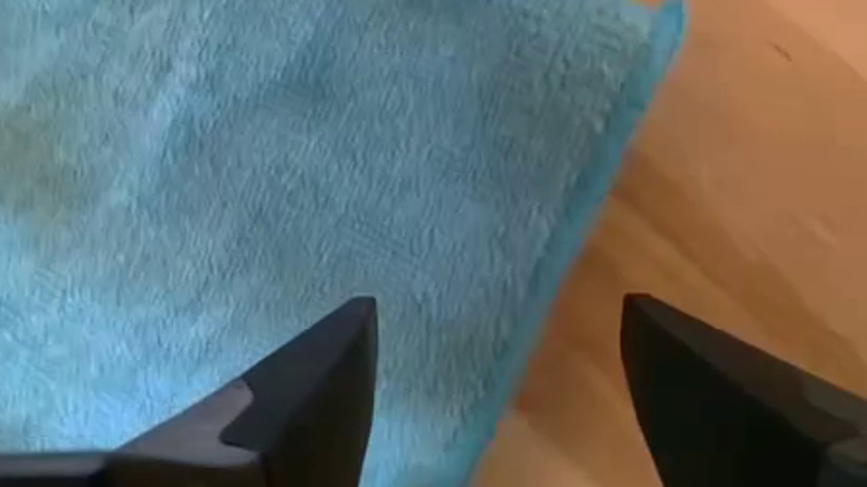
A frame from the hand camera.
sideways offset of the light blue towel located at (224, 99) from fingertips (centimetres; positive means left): 5.8
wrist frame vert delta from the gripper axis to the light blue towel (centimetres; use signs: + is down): -3.2
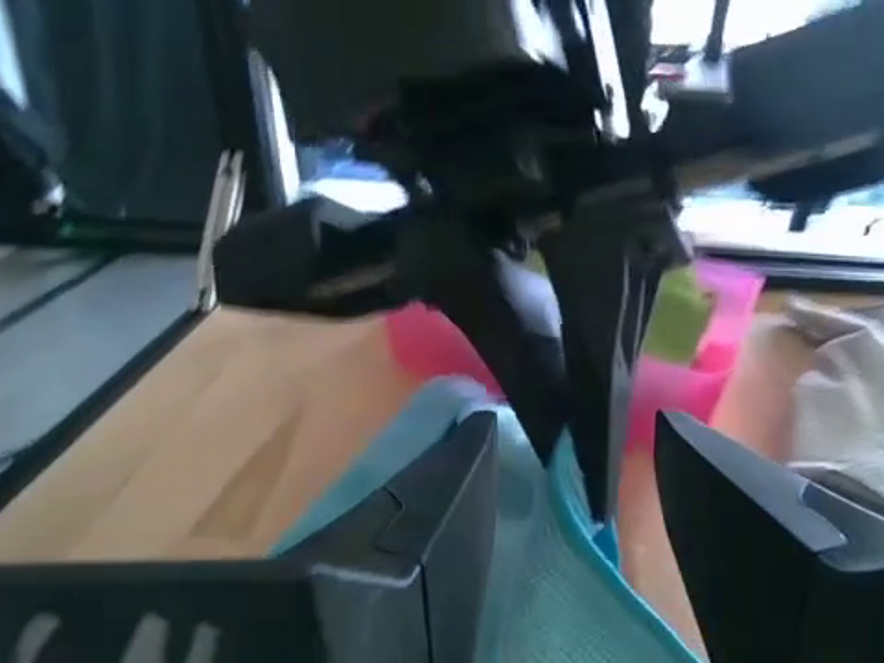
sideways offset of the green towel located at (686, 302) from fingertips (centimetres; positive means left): -10.7
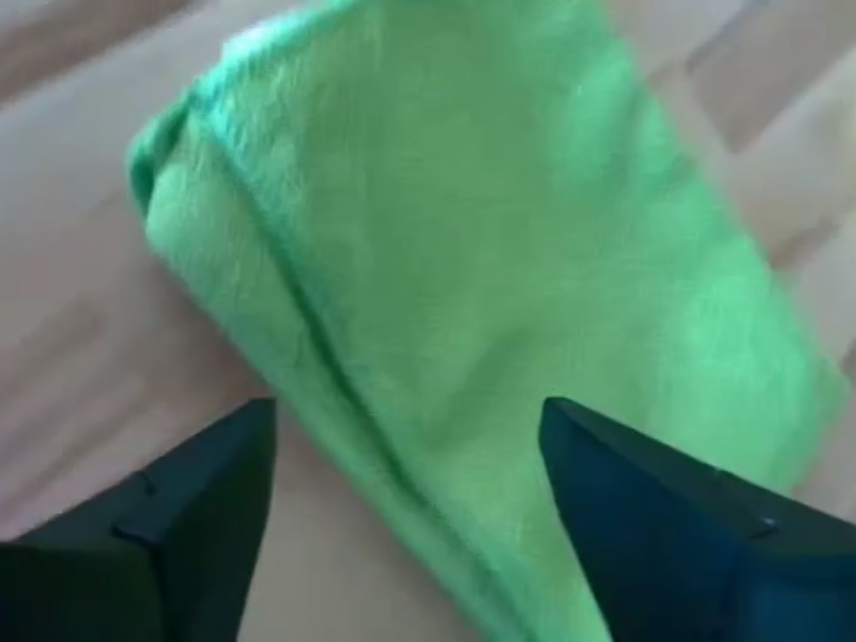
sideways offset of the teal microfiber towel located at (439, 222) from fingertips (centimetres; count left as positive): -1.1
